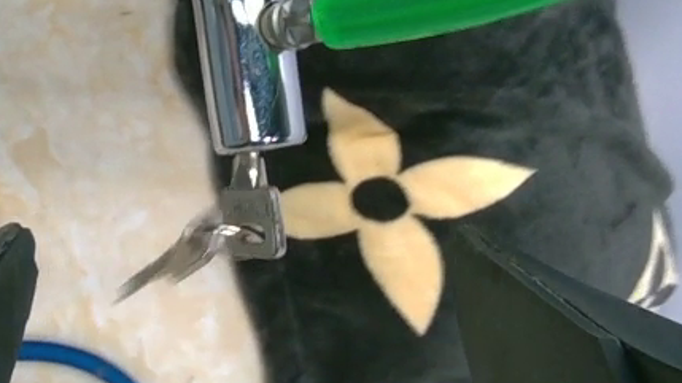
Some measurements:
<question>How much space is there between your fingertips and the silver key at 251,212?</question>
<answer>6 millimetres</answer>
